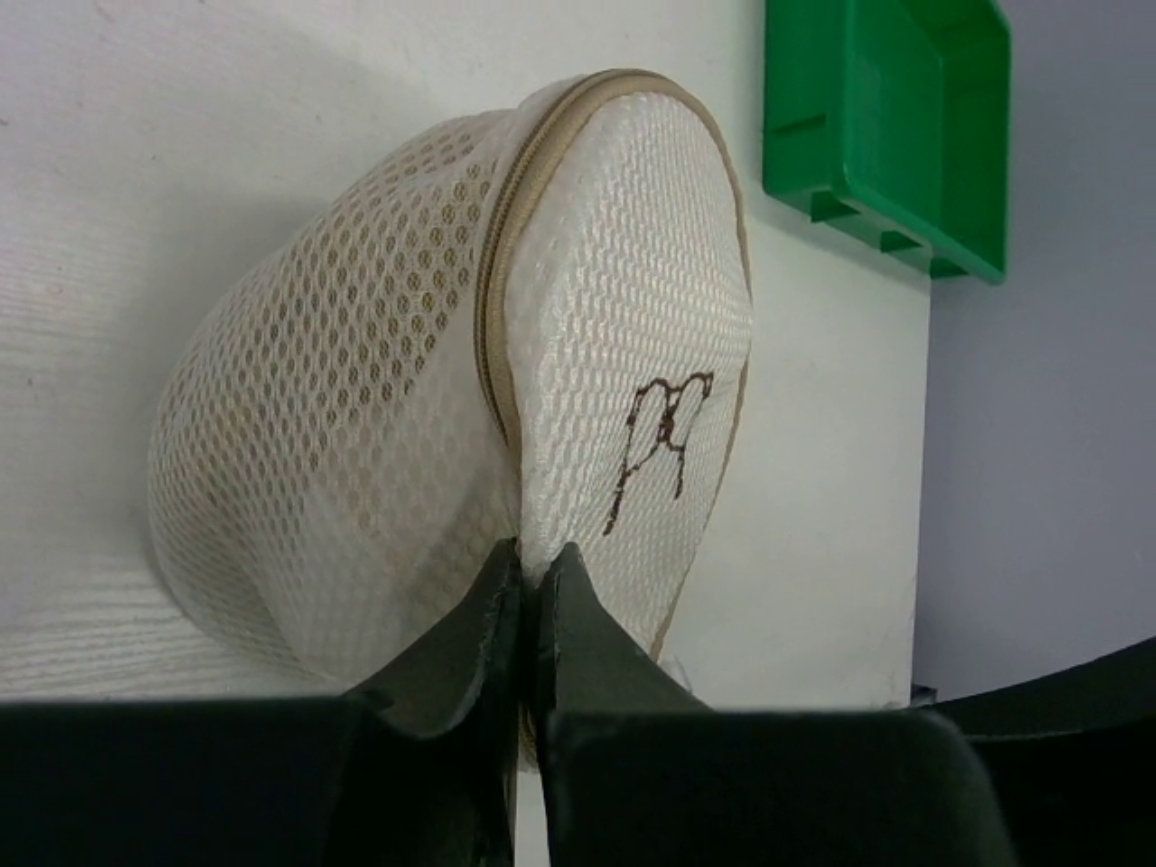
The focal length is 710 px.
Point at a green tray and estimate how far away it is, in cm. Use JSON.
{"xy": [885, 134], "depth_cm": 59.3}
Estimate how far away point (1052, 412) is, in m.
0.662
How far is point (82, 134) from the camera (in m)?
0.192
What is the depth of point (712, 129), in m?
0.171
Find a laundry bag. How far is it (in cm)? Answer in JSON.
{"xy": [495, 347], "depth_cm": 12.1}
